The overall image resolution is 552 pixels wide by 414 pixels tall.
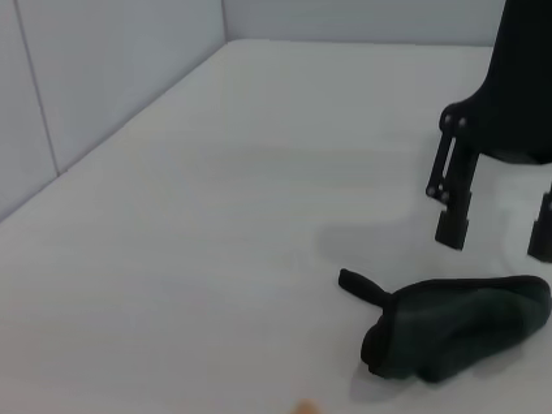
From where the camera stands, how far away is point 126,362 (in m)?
0.483

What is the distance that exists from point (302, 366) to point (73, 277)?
0.192 meters

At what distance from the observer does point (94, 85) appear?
2.438 feet

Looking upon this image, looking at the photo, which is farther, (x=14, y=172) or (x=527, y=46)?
(x=14, y=172)

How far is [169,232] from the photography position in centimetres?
61.2

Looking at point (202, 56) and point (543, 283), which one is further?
point (202, 56)

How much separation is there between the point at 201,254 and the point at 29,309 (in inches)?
4.91

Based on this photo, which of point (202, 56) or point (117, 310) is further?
point (202, 56)

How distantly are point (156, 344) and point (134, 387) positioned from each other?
39mm

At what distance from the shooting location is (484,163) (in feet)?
2.238

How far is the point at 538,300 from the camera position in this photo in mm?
484

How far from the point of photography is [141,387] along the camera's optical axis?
1.519 feet

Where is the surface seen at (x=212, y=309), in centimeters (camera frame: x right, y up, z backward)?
(-4.2, -6.8, -52.4)

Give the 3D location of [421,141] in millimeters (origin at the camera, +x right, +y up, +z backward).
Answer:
(133, 60, -725)

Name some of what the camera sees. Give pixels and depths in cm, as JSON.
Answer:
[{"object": "rag", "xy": [460, 320], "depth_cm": 45.0}]

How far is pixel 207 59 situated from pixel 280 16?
0.105m

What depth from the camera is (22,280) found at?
56.9cm

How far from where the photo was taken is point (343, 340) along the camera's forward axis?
1.602 ft
